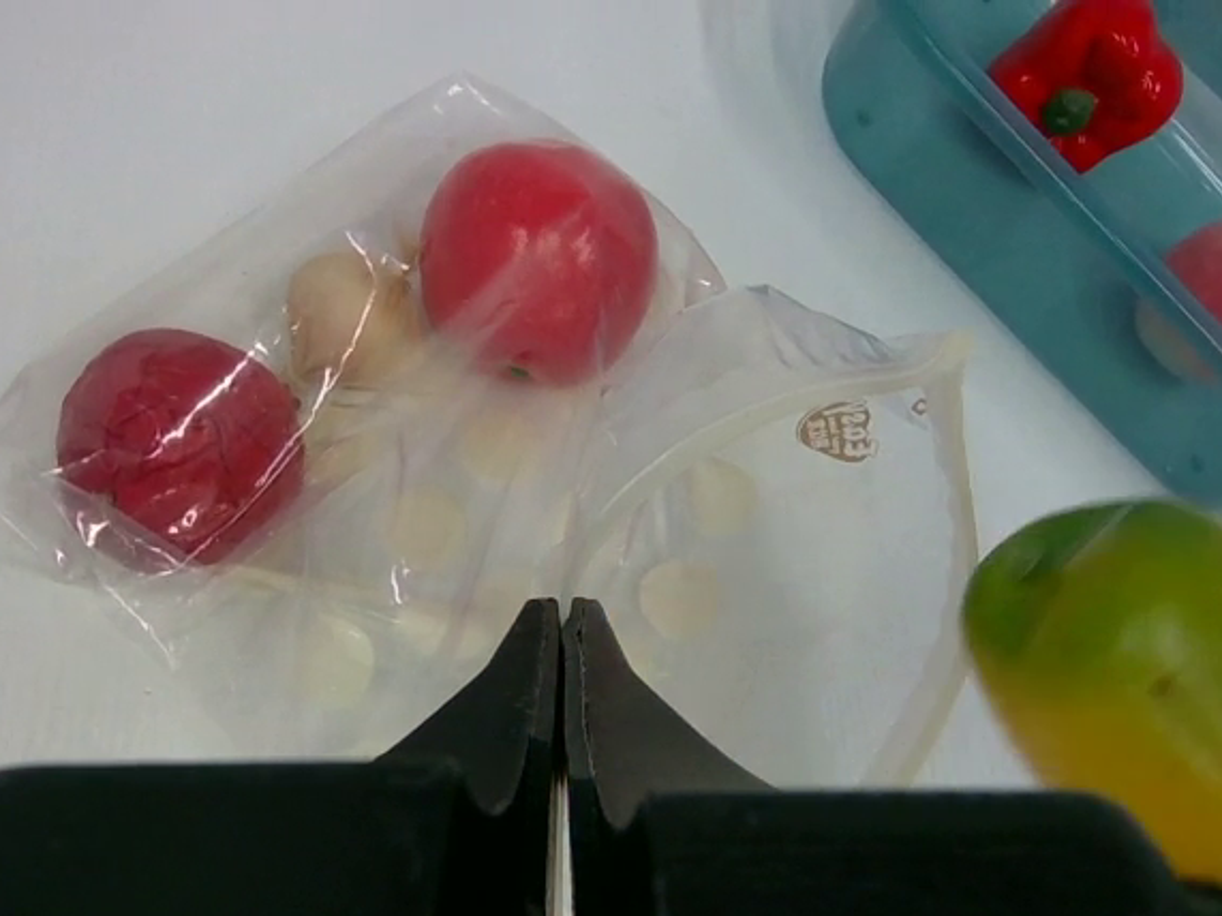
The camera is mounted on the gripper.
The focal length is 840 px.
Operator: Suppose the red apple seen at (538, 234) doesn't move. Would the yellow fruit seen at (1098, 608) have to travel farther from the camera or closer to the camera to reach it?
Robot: Farther.
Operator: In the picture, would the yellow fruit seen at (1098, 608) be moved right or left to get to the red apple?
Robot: Left.
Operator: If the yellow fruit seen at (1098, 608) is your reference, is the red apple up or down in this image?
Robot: Up.
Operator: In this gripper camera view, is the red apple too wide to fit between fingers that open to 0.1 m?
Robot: No.
